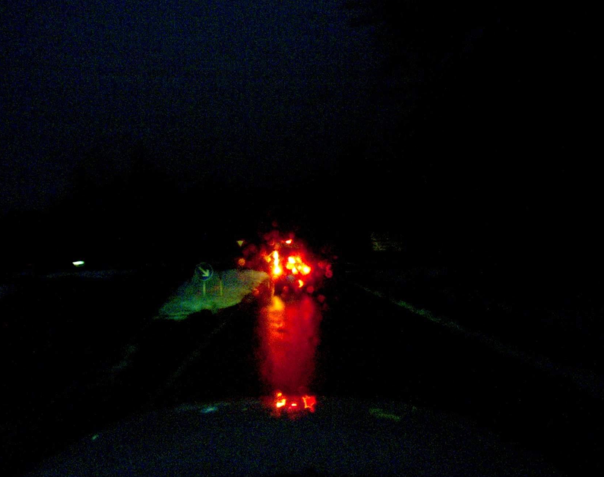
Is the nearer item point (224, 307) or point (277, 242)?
point (224, 307)

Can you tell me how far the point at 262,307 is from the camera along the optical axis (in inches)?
417

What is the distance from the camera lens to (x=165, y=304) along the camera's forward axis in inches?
437

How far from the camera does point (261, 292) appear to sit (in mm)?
15503

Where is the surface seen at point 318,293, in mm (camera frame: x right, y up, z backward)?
(733, -2380, -15526)

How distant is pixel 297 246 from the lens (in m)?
28.4

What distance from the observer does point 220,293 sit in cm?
1269

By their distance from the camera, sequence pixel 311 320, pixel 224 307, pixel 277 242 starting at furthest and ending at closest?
pixel 277 242, pixel 224 307, pixel 311 320

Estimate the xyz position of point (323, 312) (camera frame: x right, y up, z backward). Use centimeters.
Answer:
(60, -205, -995)

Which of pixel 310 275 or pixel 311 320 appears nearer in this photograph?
pixel 311 320

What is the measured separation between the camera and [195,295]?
11831mm

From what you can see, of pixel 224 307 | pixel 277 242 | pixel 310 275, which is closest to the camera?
pixel 224 307

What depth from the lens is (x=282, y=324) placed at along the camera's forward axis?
8.08m

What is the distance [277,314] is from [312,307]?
151cm

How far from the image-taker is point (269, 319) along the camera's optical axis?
8667 mm

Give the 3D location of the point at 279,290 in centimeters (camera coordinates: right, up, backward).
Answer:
(-99, -232, -1577)

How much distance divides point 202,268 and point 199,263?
184 millimetres

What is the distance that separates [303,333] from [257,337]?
955 millimetres

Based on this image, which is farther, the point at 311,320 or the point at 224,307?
the point at 224,307

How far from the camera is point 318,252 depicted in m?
70.4

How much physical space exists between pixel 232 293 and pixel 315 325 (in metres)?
5.89

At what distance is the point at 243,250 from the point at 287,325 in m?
25.7

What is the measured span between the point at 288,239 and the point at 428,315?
64.2 ft
